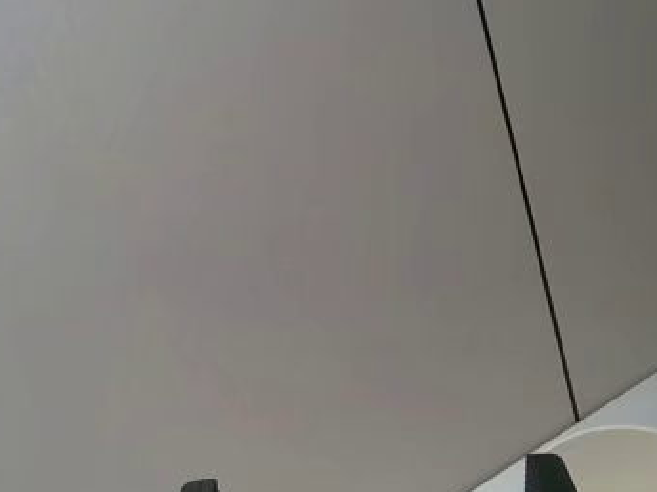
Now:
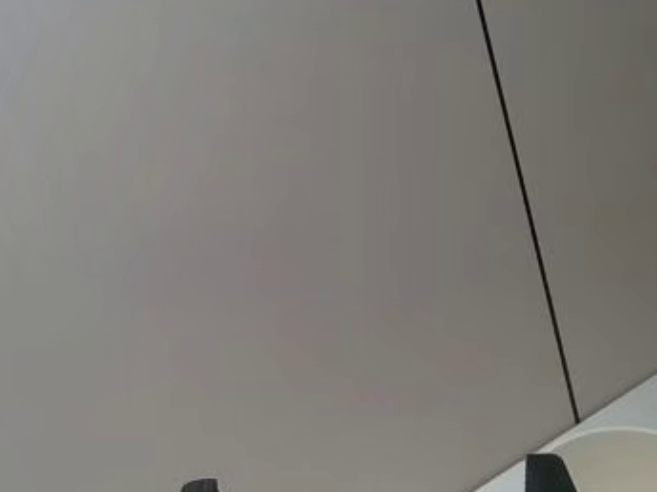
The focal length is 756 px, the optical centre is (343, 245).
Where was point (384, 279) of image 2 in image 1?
[384, 277]
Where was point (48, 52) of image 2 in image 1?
[47, 49]
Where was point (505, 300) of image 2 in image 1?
[505, 297]
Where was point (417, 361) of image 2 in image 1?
[417, 359]
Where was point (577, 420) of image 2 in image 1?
[577, 418]
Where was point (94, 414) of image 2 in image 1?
[94, 412]
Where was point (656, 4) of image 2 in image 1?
[656, 1]
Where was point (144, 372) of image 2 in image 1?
[144, 370]
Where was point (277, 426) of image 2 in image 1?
[277, 424]
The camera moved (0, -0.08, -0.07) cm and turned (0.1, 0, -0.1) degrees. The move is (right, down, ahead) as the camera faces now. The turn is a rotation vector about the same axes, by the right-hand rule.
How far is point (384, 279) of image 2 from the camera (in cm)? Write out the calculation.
In image 1: (384, 277)
Lens distortion: small
Without the rotation = (384, 277) rotated by (-0.1, 0, 0.1) degrees = (384, 278)
Parallax in y = 278 - 279 = -1 px, too small to triangulate
Estimated depth: about 52.5 cm
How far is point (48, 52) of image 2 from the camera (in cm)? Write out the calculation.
In image 1: (47, 49)
Lens distortion: small
Without the rotation = (47, 49) rotated by (-0.1, 0, 0.1) degrees = (47, 50)
Parallax in y = 50 - 52 = -2 px, too small to triangulate
Estimated depth: about 40.7 cm
